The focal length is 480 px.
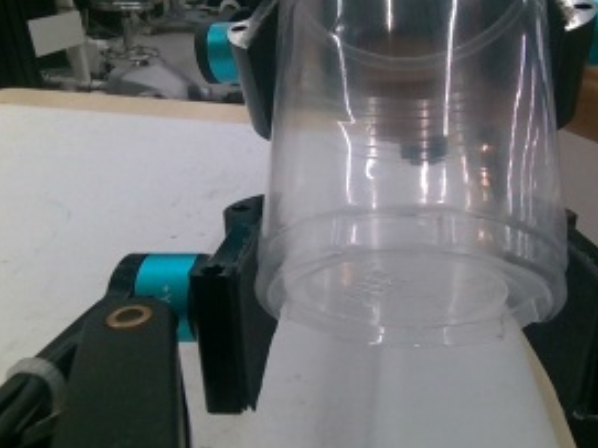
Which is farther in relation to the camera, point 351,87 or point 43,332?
point 43,332

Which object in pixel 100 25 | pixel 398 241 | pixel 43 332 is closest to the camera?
pixel 398 241

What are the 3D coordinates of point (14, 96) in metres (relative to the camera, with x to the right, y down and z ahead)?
(-0.359, -0.163, 0.650)

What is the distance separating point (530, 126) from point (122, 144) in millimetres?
456

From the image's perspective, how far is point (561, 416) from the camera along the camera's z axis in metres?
0.218

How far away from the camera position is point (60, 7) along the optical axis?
8.410 ft

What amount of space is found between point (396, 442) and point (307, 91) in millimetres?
175

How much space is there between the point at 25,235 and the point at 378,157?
0.330 m

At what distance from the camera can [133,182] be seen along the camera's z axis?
41.5 cm

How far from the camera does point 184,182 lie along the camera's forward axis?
1.373 feet

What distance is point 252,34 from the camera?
11.8cm

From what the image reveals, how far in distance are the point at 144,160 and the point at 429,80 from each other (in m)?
0.409

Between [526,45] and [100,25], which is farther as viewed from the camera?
[100,25]

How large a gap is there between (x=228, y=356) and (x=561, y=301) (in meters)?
0.059

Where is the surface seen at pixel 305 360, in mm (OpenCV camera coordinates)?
(4, 71, 248)

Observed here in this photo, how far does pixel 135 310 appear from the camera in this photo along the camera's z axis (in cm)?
7.6

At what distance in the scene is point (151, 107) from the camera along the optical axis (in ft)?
1.919

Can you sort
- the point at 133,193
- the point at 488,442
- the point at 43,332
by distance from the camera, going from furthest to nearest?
1. the point at 133,193
2. the point at 43,332
3. the point at 488,442

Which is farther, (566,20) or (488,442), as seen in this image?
(488,442)

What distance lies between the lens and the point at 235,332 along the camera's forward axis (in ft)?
0.275

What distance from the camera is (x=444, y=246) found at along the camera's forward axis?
7.4 centimetres

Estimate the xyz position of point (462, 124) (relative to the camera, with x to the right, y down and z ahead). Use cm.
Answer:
(2.7, -1.7, 7.8)

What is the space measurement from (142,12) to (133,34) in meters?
0.150
